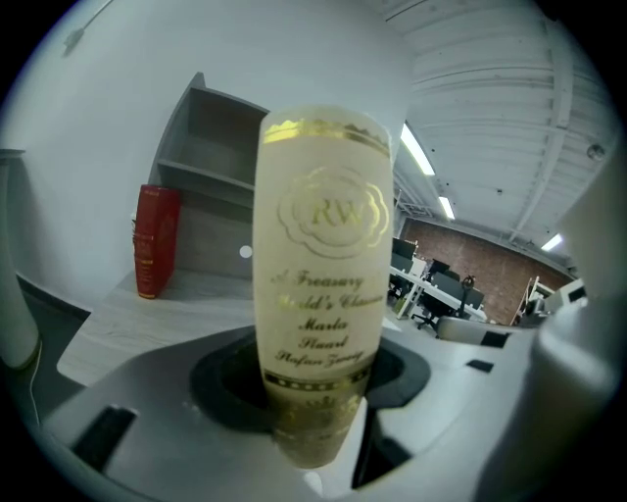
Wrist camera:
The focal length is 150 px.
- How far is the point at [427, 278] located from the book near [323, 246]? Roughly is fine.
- 2.9 m
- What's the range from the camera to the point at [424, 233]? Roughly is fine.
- 4.2 m
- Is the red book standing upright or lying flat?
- Standing upright
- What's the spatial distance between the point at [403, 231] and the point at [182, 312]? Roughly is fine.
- 5.8 m
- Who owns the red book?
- I can't tell who owns the red book from this photo.
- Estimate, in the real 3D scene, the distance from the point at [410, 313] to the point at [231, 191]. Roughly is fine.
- 3.3 m
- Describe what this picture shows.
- A cream book with gold lettering on its spine is right in front of the camera at the gripper, with a red book on a light desk beside grey shelves and an office area in the background.
